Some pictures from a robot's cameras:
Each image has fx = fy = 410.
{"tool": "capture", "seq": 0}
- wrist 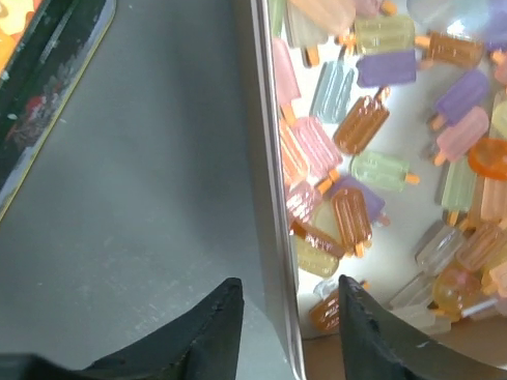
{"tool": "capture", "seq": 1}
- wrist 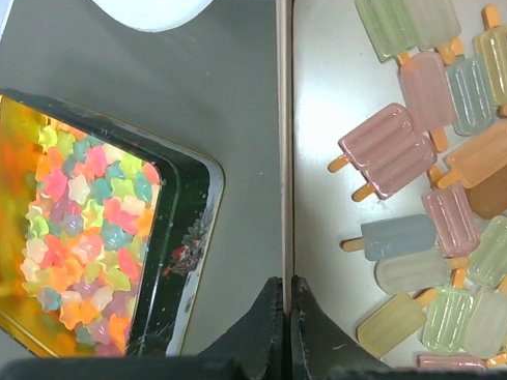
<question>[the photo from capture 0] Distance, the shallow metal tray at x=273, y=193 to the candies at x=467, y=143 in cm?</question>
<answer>approximately 12.1 centimeters</answer>
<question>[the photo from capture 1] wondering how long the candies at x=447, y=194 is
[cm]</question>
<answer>approximately 2.7 centimeters</answer>
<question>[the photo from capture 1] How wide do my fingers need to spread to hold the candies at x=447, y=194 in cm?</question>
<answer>approximately 1.4 centimeters</answer>
